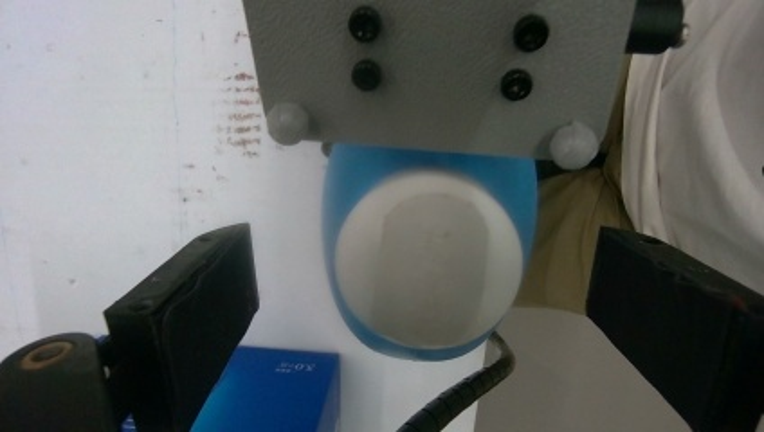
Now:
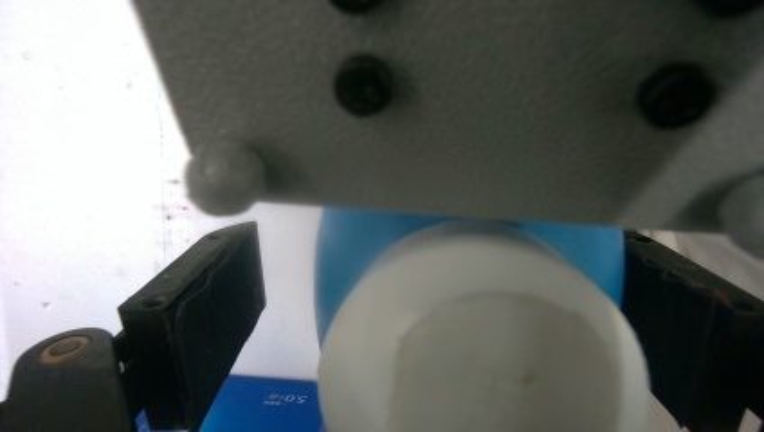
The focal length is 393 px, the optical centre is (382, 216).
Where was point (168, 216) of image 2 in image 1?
[184, 199]
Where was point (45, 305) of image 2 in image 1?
[72, 282]
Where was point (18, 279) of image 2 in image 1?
[47, 258]
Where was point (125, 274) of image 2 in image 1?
[144, 253]
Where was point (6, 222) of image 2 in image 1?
[34, 204]
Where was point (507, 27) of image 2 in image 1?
moved
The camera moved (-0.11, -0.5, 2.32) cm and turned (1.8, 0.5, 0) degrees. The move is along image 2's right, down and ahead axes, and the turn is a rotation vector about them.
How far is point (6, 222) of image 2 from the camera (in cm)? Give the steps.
Match in image 1: (34, 204)
Lens distortion: small
Without the rotation = (34, 204) rotated by (-1.8, -0.5, 0) degrees = (28, 216)
Shift in x = 28 − 6 = 22 px
Pixels from centre = 28 − 382 = -354 px
Depth = (focal length × move right − pixels from centre × move ahead) ÷ shift = (393 × (-0.11) − (-354) × 2.32) ÷ 22 = (-43.23 − (-821.28)) ÷ 22 = 778.05 ÷ 22 = 35.4 cm
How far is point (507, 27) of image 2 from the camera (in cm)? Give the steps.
Match in image 1: it moved, so can't triangulate
Estimated depth ≈ 5.0 cm
